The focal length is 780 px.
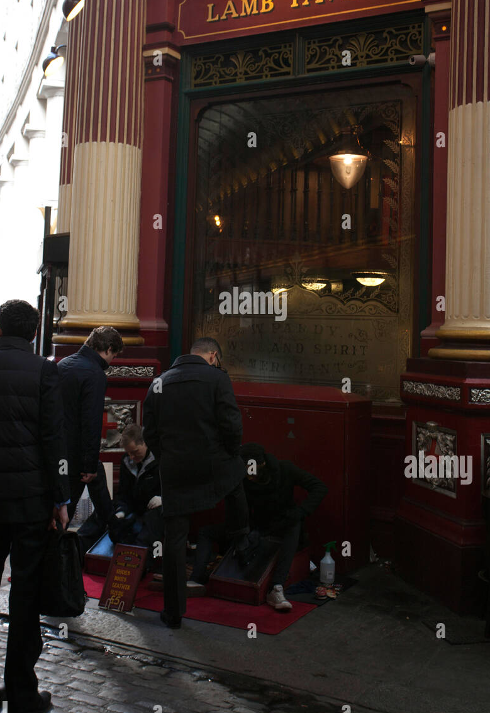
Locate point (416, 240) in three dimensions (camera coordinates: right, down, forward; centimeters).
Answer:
(146, -99, 658)

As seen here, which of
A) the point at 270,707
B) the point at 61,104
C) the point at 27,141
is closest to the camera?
the point at 270,707

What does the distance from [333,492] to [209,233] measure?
3039 mm

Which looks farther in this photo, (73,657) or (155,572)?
(155,572)

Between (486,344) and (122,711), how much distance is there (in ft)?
11.1

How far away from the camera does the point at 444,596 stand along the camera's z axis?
529 centimetres

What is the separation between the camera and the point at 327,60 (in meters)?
6.92

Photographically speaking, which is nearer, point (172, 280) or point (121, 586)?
point (121, 586)

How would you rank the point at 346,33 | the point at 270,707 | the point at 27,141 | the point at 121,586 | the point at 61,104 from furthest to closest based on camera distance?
1. the point at 27,141
2. the point at 61,104
3. the point at 346,33
4. the point at 121,586
5. the point at 270,707

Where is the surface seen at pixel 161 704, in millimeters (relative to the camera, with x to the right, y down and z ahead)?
(-399, 1658, 3760)

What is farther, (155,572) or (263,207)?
(263,207)

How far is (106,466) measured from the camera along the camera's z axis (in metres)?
6.64

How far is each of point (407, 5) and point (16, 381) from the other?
15.6 ft

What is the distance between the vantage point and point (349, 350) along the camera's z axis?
695 centimetres

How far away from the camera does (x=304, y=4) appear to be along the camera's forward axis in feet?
22.6

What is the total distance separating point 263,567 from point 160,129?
4.30 meters

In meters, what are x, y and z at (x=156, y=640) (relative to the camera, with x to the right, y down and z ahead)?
(-0.52, 1.67, 4.62)

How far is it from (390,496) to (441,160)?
2.79 m

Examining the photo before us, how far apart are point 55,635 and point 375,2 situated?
552 centimetres

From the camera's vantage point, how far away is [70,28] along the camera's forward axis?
9.41 meters

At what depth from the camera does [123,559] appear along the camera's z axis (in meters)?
5.29

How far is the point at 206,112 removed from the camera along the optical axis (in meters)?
7.63

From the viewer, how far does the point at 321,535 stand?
237 inches
